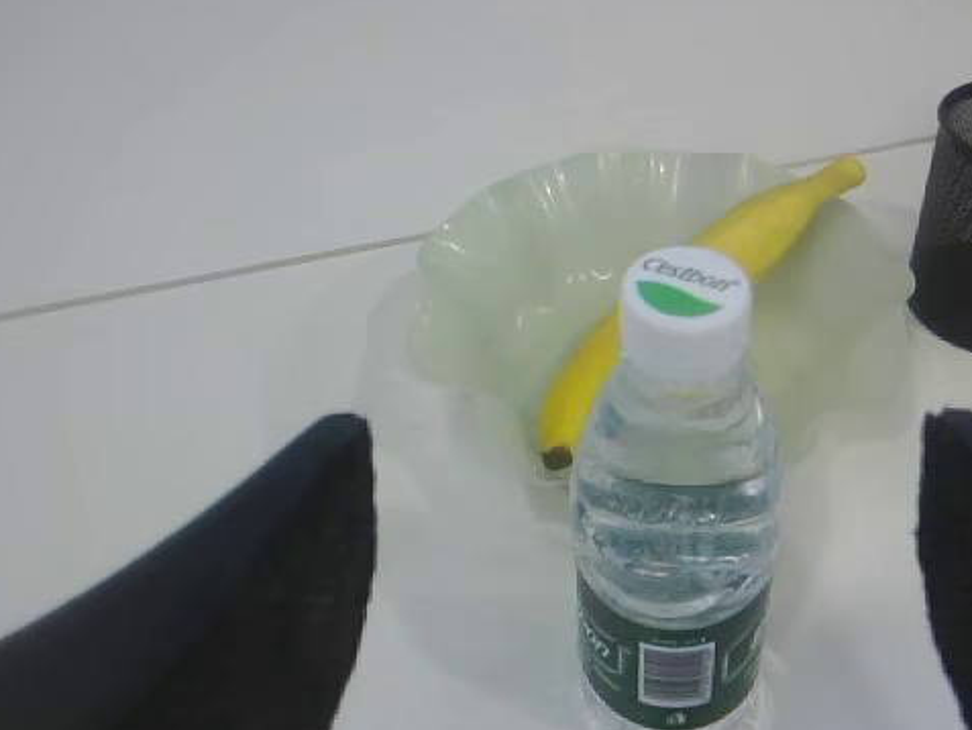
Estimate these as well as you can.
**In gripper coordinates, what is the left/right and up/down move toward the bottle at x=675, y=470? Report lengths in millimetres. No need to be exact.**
9 mm right / 77 mm down

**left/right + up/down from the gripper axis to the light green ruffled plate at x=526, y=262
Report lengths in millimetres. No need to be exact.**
54 mm left / 120 mm down

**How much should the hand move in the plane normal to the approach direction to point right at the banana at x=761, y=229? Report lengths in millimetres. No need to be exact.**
56 mm right / 98 mm down

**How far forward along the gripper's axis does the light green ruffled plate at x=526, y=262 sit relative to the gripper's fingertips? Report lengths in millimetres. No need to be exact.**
340 mm

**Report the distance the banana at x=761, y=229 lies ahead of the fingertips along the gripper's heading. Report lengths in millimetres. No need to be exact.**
326 mm

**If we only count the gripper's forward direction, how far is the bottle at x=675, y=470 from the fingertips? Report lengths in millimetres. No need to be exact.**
112 mm

